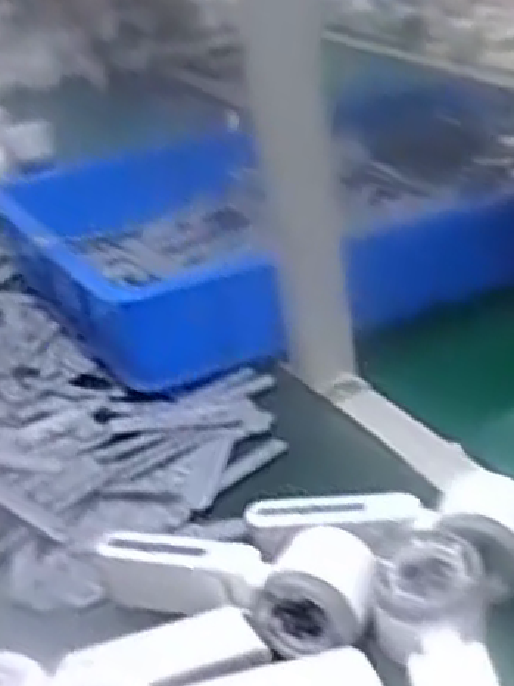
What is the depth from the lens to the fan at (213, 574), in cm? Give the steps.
Edges: (101, 583), (375, 574)
Physical size across the line of sight ≈ 15.4 cm
Apparent size = √((375 - 101)² + (583 - 574)²) = 274 px
Focal length ≈ 1100 px
Distance = focal length × physical size / apparent size = 1100 × 15.4 / 274 = 61.8 cm
